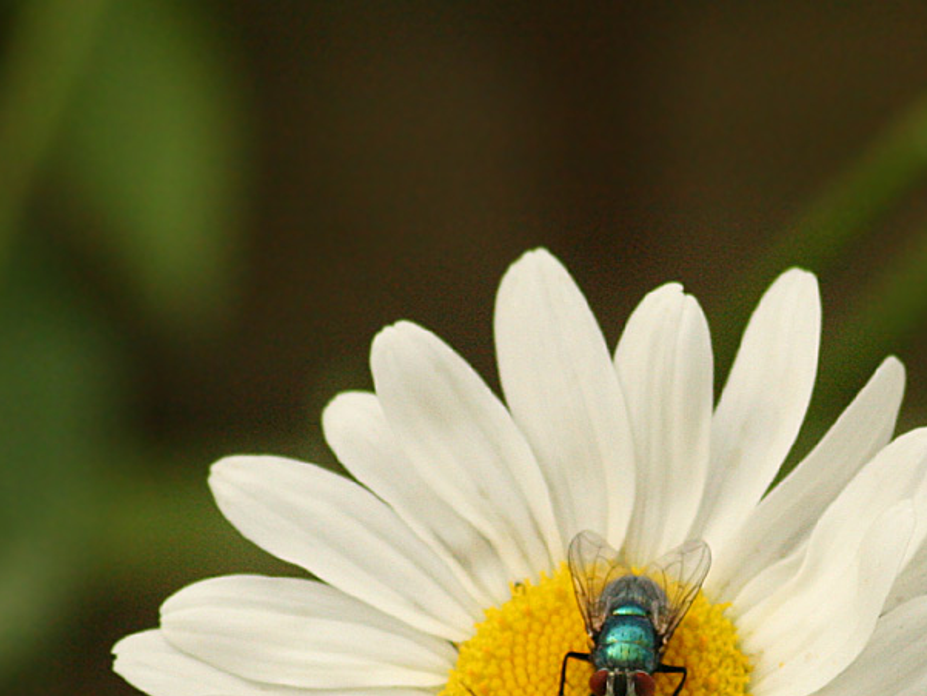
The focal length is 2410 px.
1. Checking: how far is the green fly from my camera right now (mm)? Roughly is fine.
~114mm
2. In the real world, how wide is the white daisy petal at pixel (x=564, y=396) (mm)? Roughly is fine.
~5mm
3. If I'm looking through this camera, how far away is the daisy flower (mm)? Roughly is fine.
~122mm
